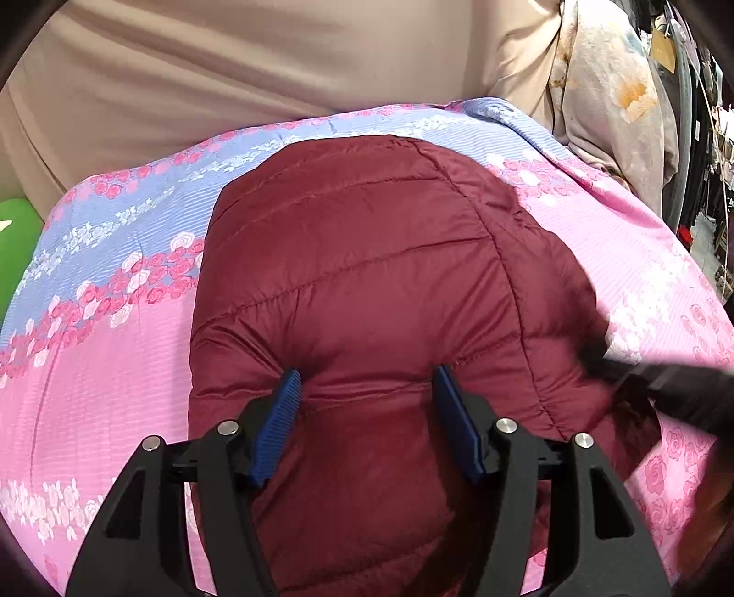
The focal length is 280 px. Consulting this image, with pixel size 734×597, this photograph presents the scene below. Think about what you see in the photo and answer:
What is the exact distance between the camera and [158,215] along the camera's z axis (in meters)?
0.34

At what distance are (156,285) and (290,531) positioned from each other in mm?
298

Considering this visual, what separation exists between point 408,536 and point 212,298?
0.464ft

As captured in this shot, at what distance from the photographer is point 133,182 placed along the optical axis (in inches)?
15.57

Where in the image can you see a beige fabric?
(206, 69)

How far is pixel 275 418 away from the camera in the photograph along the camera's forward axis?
81mm

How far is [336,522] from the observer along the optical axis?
0.254 feet

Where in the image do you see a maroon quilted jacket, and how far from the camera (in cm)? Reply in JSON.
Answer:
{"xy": [367, 275], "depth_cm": 13.3}

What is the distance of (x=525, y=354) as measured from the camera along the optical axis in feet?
0.38

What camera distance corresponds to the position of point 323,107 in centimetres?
48.0

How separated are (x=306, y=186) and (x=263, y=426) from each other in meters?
0.15

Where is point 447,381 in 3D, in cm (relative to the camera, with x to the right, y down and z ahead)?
(3.0, 3.0, 9.7)

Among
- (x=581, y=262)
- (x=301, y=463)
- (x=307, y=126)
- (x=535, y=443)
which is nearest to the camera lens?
(x=535, y=443)

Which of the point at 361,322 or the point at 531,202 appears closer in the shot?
the point at 361,322

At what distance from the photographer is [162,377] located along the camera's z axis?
17.7cm

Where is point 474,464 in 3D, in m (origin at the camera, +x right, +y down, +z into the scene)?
(0.029, 0.045, 0.063)

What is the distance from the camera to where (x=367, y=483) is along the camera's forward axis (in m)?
0.09

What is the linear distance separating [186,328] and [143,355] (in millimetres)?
52

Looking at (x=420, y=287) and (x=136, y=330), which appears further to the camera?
(x=136, y=330)
